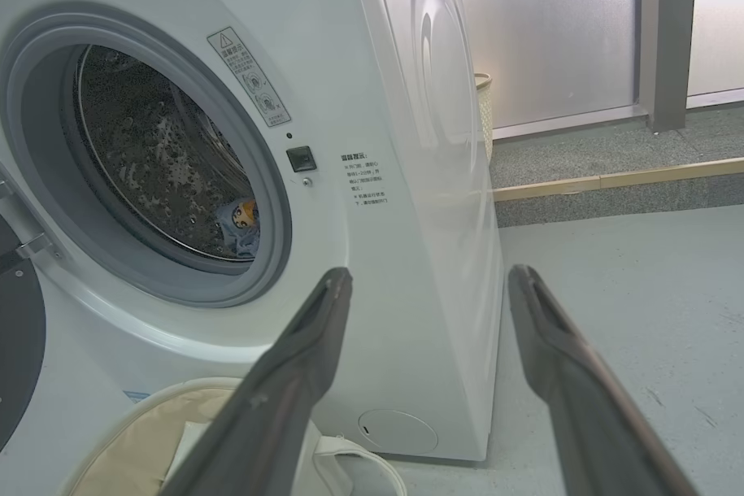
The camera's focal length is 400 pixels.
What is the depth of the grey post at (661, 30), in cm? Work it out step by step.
Physical size: about 13.3 cm
Edges: (637, 30), (691, 30)
Size in pixels = 691 - 637 = 54 px
Distance from the camera = focal length * physical size / size in pixels = 400 * 13.3 / 54 = 98.5 cm
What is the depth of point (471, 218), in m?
0.569
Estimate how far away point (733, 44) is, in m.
1.057
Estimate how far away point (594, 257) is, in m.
0.909
